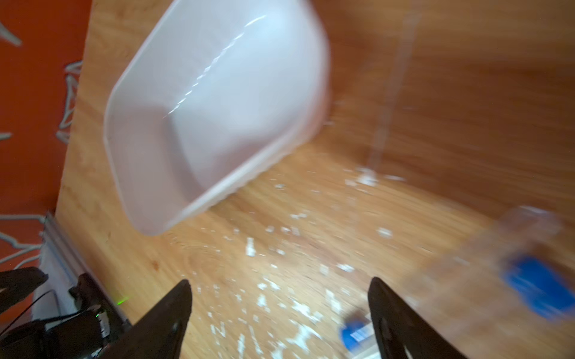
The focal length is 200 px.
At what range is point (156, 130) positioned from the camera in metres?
0.263

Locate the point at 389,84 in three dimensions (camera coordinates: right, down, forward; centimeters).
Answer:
(9.0, -7.0, 16.7)

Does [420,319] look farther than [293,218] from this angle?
No

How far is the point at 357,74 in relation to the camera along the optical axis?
0.583 ft

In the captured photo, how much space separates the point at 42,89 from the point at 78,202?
22.6cm

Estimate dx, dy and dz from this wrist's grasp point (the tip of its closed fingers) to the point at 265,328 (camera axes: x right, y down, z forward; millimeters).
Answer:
(-17, 105, 124)

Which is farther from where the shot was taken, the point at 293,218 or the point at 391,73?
the point at 293,218

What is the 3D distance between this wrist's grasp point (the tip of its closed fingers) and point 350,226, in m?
0.106

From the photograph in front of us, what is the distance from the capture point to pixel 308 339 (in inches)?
7.78

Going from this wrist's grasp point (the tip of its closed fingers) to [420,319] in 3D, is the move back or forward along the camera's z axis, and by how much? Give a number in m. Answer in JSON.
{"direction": "back", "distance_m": 0.026}

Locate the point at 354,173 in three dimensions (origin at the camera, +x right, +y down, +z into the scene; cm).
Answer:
(6.5, -0.1, 17.9)

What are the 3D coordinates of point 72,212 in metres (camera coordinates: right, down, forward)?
(-0.451, 0.076, 0.434)

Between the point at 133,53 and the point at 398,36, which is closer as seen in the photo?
the point at 398,36

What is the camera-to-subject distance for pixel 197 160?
0.258m

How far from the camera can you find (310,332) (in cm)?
19.7

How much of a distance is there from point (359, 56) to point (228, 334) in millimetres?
313

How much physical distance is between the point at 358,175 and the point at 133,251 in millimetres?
366

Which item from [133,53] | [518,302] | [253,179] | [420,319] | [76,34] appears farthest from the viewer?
[76,34]

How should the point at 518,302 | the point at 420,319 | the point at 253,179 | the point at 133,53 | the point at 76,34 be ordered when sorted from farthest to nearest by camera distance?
the point at 76,34 > the point at 133,53 > the point at 253,179 > the point at 518,302 > the point at 420,319

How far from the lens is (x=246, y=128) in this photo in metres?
0.226

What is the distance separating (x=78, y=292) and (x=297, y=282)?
44.5 cm

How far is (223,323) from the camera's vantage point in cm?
24.5

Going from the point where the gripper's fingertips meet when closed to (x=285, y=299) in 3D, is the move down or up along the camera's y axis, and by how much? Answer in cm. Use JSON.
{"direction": "down", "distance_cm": 7.0}

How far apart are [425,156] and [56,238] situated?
0.710m

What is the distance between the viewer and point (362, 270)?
0.577ft

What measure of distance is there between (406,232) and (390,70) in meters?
0.124

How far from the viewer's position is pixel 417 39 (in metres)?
0.158
